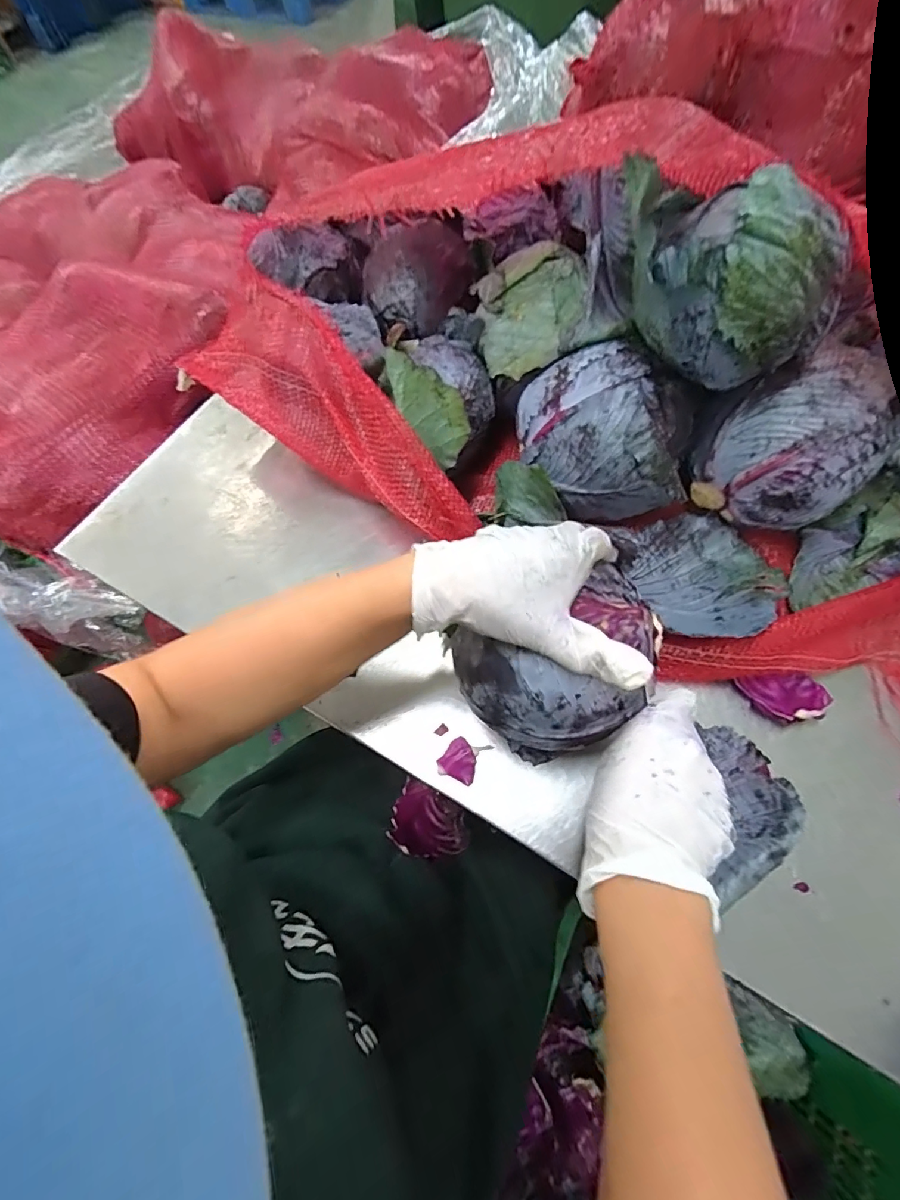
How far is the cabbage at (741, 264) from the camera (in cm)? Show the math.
Endpoints: (751, 173), (749, 381)
True size ~ 15.5 cm
Size in the image = sqrt((751 - 749)**2 + (381 - 173)**2) = 208 px
Focal length ~ 470 px
Depth = focal length * true size / size in the image = 470 * 15.5 / 208 = 35.0 cm
